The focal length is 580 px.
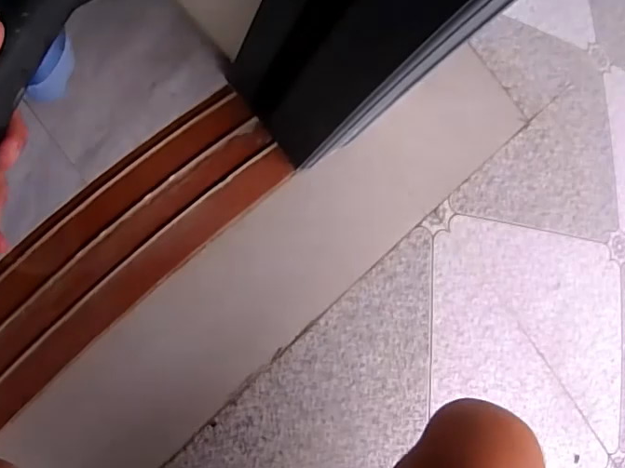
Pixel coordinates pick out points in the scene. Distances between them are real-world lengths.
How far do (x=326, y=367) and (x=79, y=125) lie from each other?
0.463m

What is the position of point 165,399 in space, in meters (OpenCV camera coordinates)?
(-0.187, 0.202, 0.681)

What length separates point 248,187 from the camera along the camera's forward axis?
29.90 inches

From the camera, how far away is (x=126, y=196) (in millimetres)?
706

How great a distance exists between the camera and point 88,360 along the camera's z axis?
65.9cm

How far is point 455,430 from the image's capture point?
1.525ft

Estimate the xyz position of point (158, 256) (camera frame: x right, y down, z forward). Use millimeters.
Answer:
(-193, 25, 704)

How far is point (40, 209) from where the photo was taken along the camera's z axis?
66.9 centimetres

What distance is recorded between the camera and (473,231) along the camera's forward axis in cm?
88.0

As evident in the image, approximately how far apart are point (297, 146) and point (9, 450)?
533mm

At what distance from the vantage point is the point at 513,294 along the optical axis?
2.896 ft

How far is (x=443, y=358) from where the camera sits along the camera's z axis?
0.822m

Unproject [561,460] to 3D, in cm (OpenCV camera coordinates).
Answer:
(42.1, 37.4, 84.7)

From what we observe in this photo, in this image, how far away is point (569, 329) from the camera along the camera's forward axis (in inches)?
35.64
